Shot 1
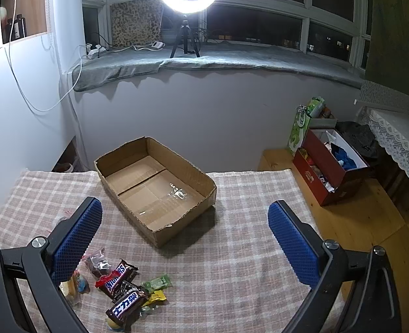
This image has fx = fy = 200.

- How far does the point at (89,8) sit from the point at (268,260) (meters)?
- ~1.549 metres
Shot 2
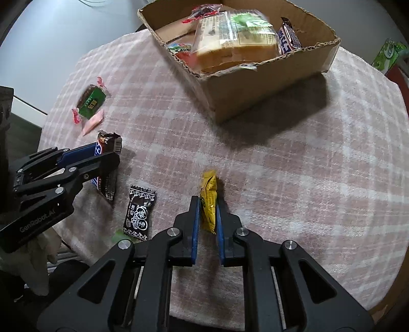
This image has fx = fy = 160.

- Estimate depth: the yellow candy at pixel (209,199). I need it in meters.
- ~0.111 metres
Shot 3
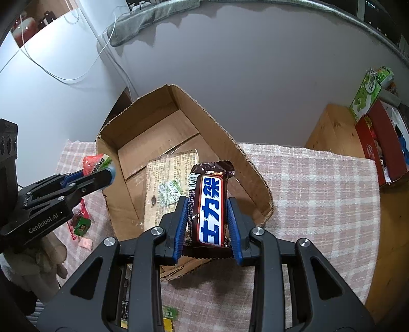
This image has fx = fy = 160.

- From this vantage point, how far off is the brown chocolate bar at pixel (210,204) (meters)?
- ~0.108 metres
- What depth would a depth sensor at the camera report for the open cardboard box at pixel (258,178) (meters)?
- ~0.153 metres
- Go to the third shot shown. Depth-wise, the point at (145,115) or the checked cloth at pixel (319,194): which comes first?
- the checked cloth at pixel (319,194)
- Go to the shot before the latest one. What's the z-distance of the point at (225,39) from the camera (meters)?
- ~0.116 metres
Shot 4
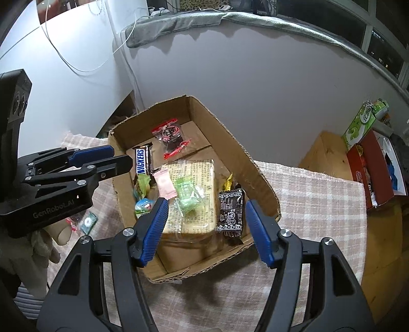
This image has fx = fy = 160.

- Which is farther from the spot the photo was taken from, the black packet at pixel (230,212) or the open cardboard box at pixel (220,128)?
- the open cardboard box
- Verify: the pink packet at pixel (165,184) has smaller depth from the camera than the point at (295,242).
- no
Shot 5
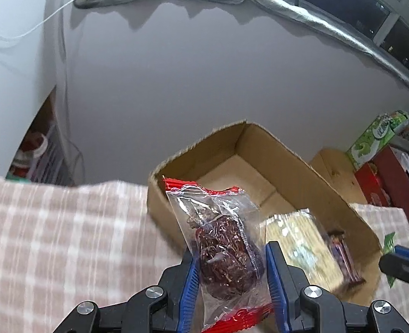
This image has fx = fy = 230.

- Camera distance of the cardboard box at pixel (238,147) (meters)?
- ~0.333 metres
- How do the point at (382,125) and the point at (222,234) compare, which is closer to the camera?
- the point at (222,234)
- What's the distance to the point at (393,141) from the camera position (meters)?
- ~0.686 metres
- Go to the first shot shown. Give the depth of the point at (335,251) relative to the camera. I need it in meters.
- ~0.069 metres
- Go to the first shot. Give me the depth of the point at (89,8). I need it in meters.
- ~0.842 metres
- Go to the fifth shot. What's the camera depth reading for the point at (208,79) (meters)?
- ~0.615 metres
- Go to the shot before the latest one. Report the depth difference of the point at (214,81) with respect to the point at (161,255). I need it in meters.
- ~0.393 metres
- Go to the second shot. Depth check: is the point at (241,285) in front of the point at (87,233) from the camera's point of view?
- yes
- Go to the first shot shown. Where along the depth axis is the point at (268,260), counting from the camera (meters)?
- ~0.344 metres
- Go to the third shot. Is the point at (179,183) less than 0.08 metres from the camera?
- no
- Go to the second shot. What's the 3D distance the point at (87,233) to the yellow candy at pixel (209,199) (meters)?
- ~0.172 metres
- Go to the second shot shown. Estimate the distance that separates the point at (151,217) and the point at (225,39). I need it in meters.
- ~0.182 metres
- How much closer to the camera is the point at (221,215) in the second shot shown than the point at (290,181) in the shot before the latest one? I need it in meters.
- 0.143 metres
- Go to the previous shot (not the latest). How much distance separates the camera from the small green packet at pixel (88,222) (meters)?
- ~0.212 metres
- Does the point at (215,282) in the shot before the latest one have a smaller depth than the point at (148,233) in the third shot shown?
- no
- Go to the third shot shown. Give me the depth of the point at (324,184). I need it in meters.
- ~0.184 metres
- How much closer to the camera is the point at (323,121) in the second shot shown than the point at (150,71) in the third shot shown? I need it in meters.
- 0.458 metres
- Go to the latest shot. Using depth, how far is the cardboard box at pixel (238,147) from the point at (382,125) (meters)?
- ~0.739 metres
